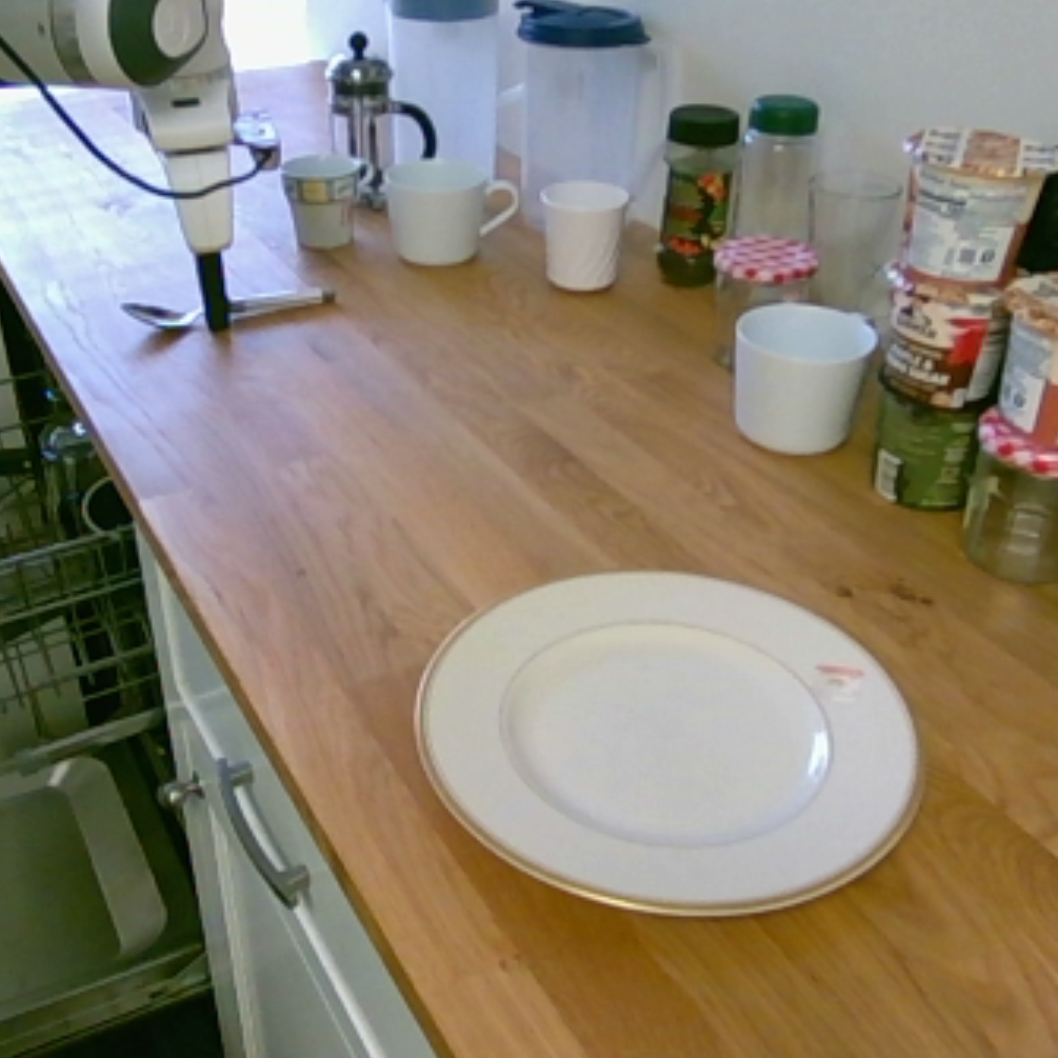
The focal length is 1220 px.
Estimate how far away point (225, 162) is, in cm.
94.6
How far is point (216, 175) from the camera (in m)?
0.945
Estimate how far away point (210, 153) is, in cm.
94.7
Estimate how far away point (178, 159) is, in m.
0.941
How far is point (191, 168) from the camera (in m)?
0.941
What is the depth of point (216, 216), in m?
0.957
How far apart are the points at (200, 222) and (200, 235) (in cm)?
1.0
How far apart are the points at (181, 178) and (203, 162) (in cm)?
2.1
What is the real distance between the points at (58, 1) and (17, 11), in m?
0.034
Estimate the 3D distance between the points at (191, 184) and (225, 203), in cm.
3.0
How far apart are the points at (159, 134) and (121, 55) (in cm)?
8.4
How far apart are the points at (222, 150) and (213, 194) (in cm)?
3.6
